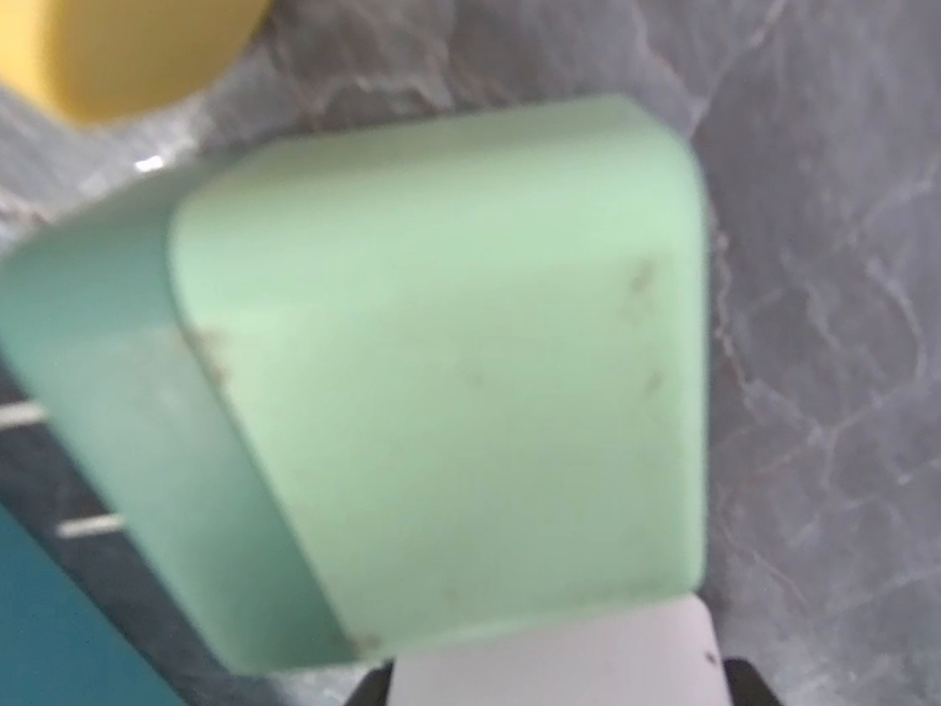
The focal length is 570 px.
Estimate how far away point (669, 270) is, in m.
0.04
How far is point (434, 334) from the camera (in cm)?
3.6
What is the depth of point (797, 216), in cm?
6.1
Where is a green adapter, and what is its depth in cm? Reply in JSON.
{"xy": [356, 349], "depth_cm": 3.6}
